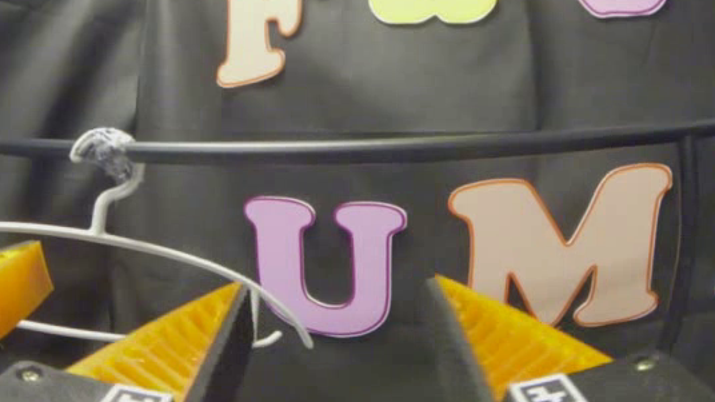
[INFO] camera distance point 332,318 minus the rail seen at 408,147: 41 cm
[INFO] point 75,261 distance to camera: 69 cm
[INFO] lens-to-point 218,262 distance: 76 cm
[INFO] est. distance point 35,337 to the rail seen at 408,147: 79 cm
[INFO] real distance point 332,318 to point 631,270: 48 cm
